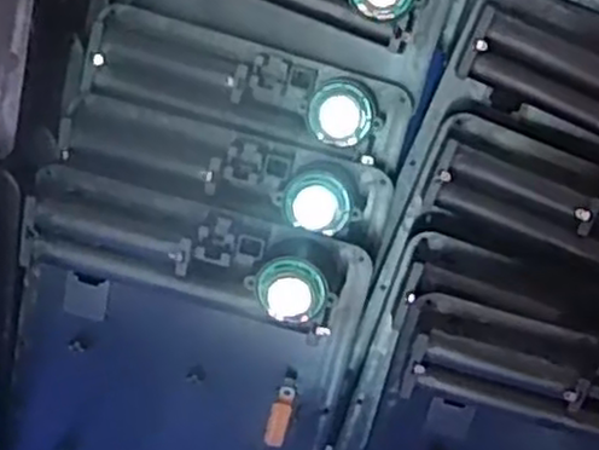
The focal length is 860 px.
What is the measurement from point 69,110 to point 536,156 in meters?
0.154

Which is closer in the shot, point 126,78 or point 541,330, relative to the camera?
point 541,330

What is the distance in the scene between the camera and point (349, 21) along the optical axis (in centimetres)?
28.8

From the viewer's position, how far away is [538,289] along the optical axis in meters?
0.269

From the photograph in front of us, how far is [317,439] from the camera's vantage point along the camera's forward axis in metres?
0.298

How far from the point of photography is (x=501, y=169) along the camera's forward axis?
0.892 feet

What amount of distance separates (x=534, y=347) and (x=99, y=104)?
0.161 meters

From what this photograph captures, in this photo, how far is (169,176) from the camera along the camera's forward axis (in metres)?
0.283

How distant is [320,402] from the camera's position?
293mm

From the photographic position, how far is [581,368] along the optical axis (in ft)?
0.800

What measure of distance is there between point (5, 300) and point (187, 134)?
79 millimetres

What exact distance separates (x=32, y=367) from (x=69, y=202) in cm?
7.6

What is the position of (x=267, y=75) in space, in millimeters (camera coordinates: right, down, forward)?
(-10, -49, 290)

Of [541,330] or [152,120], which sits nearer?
[541,330]

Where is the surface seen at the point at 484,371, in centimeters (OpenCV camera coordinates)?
(5.5, 4.3, 24.9)

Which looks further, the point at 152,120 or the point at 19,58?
the point at 152,120

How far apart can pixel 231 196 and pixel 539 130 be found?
0.102 meters

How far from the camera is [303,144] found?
0.943ft

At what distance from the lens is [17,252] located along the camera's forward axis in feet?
0.911

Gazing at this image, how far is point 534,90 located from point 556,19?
2.4 cm

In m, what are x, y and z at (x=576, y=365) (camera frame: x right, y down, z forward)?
(0.081, 0.041, 0.245)
